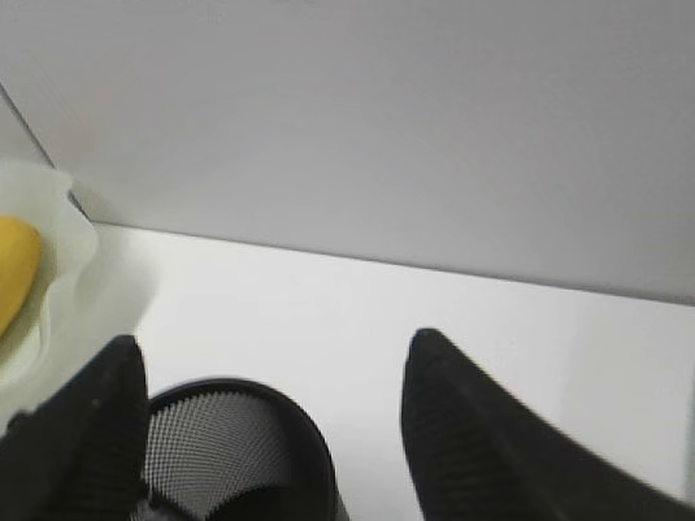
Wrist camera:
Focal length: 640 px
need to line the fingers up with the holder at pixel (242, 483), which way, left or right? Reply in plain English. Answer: The side of the gripper that the holder at pixel (242, 483) is on is the left.
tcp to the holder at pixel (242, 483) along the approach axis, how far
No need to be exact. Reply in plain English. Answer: Depth-wise, along the approach, the holder at pixel (242, 483) lies in front of the fingers by 0.09m.
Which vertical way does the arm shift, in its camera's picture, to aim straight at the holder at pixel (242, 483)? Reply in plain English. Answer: Per the wrist feed, pointing the jaws at the holder at pixel (242, 483) needs a move down.
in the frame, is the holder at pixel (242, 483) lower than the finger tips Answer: Yes.
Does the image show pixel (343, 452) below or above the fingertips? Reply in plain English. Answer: Pixel (343, 452) appears below the fingertips in the image.
